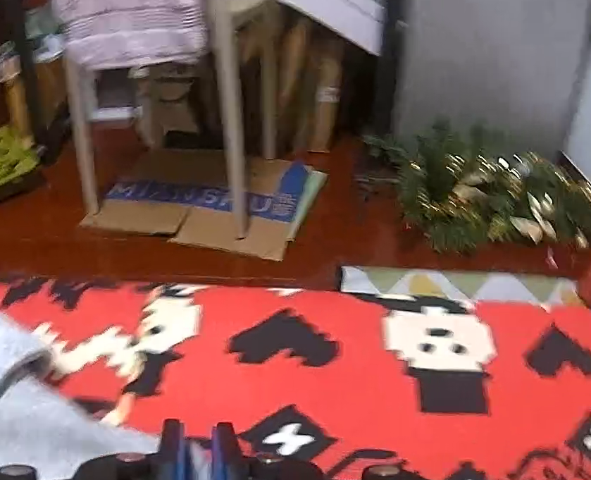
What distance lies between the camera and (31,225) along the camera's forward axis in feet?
3.661

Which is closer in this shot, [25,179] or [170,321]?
[170,321]

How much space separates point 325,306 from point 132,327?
82 millimetres

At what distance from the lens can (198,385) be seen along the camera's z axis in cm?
18.6

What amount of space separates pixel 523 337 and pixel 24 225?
116.1cm

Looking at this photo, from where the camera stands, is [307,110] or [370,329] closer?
[370,329]

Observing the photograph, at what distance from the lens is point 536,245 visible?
117.5 centimetres

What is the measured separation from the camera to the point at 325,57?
4.285 feet

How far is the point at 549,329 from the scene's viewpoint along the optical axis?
0.223 m

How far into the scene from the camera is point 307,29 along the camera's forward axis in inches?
48.61

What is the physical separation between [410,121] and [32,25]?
1029 millimetres

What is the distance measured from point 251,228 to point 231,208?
79 millimetres

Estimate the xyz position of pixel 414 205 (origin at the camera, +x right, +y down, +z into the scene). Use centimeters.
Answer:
(26.9, -8.1, 116.3)

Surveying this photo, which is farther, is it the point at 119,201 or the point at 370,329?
the point at 119,201

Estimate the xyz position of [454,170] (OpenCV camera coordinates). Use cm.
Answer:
(37.2, -16.6, 117.5)

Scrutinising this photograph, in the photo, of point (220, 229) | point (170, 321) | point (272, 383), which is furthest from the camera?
point (220, 229)

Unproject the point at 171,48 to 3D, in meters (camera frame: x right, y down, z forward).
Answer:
(-0.196, -0.329, 0.831)

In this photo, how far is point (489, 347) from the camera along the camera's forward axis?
212 mm

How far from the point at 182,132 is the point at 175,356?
4.311ft

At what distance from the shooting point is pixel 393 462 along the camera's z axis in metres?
0.165

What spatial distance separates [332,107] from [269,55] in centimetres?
26.0

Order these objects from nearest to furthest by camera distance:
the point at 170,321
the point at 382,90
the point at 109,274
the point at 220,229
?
the point at 170,321 → the point at 109,274 → the point at 220,229 → the point at 382,90

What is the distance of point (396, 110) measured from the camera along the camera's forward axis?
1288 millimetres
